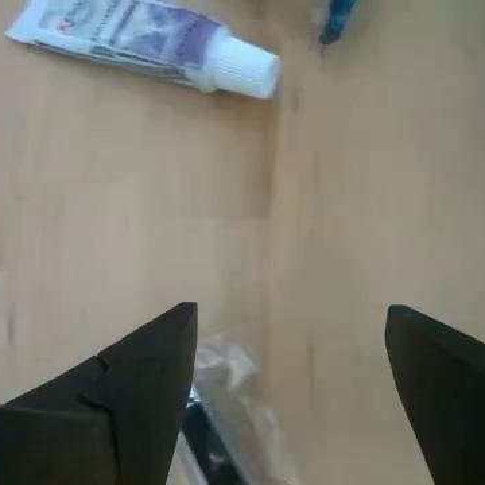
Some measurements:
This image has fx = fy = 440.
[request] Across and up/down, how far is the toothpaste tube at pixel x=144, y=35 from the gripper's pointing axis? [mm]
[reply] left: 49 millimetres and up: 70 millimetres
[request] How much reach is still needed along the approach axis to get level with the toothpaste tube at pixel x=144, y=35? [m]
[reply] 0.07 metres
